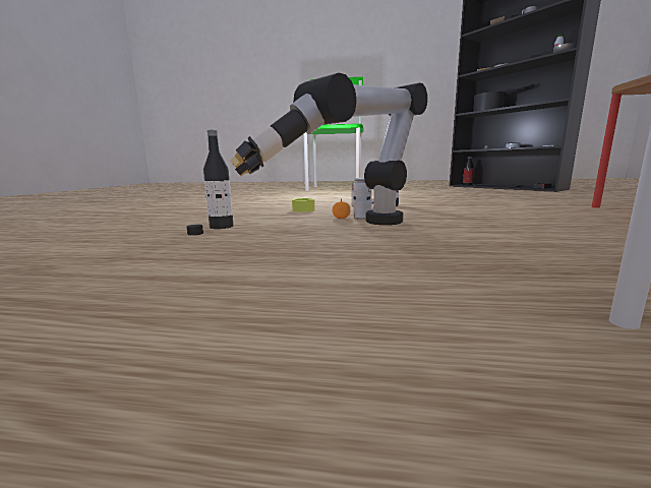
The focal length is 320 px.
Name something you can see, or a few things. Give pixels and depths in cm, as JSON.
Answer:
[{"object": "jar", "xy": [361, 198], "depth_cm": 112.8}, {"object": "bottle", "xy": [217, 186], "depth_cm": 99.2}]

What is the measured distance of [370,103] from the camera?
0.807m

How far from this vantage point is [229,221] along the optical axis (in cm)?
103.6

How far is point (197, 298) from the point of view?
0.493m

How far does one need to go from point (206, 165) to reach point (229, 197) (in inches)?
4.60

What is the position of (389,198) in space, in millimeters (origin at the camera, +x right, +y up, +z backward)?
(205, 146, -1039)

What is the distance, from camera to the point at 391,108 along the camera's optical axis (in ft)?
3.019

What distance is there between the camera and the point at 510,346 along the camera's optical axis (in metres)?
0.351

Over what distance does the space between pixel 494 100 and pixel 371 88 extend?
1838 millimetres

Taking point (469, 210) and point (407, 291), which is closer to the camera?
point (407, 291)

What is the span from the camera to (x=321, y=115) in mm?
679

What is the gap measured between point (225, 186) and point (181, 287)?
53.5cm

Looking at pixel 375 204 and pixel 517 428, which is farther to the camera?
pixel 375 204

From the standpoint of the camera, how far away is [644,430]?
0.786 ft

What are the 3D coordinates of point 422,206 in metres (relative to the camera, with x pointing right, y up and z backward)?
(0.434, 0.166, -1.437)

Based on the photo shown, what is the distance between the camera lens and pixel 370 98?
2.631 ft

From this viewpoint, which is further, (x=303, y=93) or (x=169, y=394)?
(x=303, y=93)

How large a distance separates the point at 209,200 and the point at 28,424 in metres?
0.812
